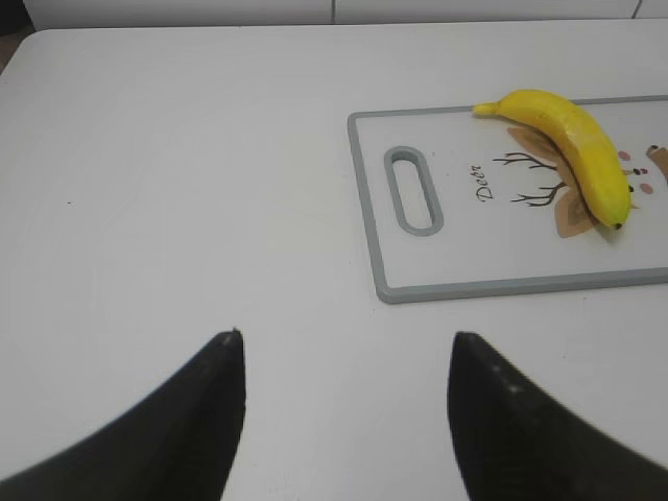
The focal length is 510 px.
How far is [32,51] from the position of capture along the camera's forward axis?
613mm

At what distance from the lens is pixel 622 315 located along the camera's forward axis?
391mm

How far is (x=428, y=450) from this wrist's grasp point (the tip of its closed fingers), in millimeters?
237

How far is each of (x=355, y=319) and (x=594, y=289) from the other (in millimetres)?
191

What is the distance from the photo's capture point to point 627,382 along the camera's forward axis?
1.170ft

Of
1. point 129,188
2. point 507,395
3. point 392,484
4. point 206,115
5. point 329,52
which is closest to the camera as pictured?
point 507,395

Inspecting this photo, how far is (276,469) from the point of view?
0.317m

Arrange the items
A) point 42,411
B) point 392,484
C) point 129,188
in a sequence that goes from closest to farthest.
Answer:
point 392,484, point 42,411, point 129,188

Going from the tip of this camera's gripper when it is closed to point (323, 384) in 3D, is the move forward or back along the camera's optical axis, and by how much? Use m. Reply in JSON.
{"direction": "forward", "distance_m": 0.232}

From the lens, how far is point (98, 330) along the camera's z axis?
0.378 m

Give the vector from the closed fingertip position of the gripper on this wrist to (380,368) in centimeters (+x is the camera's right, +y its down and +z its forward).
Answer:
(2.8, 6.2, 24.0)

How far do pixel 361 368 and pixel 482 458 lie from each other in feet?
0.877

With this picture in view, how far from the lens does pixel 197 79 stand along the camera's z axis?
0.578 metres

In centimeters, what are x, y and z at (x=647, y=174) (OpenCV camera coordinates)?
(28.7, -5.6, 47.9)

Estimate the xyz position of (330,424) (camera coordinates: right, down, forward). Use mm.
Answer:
(-4, 123, 335)

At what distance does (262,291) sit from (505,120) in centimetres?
30.9

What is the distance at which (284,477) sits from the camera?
314 millimetres

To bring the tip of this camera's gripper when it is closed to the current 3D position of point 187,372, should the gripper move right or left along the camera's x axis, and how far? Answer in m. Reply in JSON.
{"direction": "left", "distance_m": 0.030}

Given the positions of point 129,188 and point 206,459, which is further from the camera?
point 129,188

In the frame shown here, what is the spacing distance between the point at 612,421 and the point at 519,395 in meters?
0.306

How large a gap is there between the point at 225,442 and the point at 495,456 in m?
0.052

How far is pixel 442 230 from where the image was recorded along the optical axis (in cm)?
43.4

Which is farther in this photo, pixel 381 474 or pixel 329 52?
pixel 329 52

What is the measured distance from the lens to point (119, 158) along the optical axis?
0.496 meters

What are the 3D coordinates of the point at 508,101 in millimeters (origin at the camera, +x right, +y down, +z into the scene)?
(170, -132, 510)

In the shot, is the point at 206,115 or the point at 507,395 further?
the point at 206,115

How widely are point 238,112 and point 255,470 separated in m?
0.358
